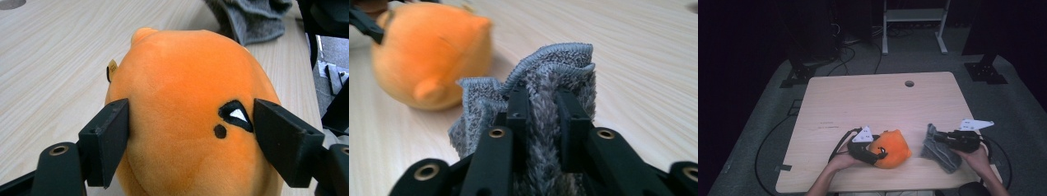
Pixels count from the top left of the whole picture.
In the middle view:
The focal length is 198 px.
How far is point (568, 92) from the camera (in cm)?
9.2
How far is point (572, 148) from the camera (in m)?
0.07
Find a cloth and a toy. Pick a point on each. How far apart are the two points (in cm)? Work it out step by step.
Cloth: at (554, 60), depth: about 9.9 cm
Toy: at (431, 50), depth: about 18.3 cm
Offset in the image plane: about 10.2 cm
Depth offset = 18.3 - 9.9 = 8.4 cm
Distance = sqrt(offset in the image plane^2 + depth offset^2) = sqrt(10.2^2 + 8.4^2) = 13.2 cm
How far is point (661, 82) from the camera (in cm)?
21.7
